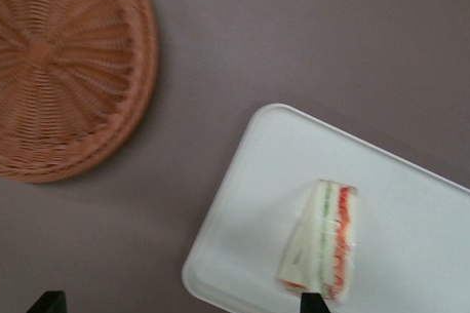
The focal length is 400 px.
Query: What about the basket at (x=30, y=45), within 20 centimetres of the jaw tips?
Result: no
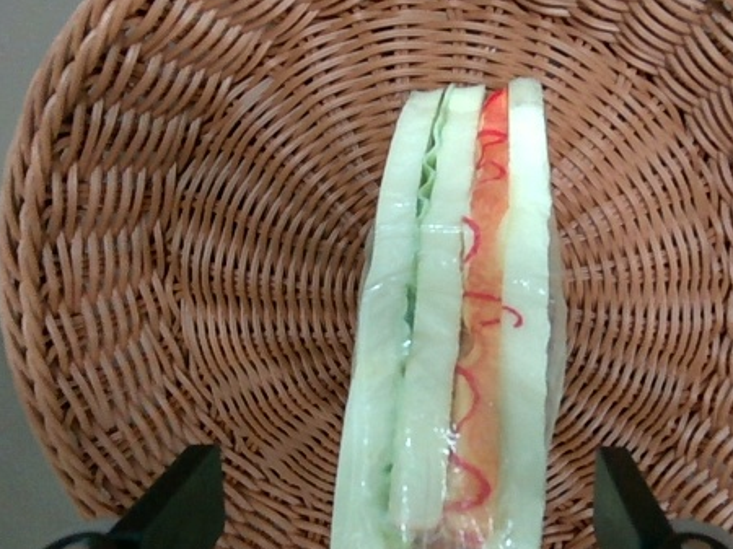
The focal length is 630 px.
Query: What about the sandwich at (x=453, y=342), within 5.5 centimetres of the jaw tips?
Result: yes
